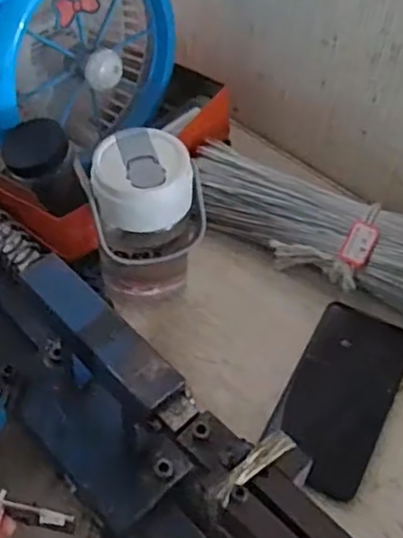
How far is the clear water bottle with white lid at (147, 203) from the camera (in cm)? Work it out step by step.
Edges: (126, 129), (168, 296)
Physical size ≈ 15.0 cm
Size in the image = √((168 − 126)² + (296 − 129)²) = 172 px
Focal length ≈ 650 px
Depth = focal length × physical size / size in the image = 650 × 15.0 / 172 = 56.7 cm
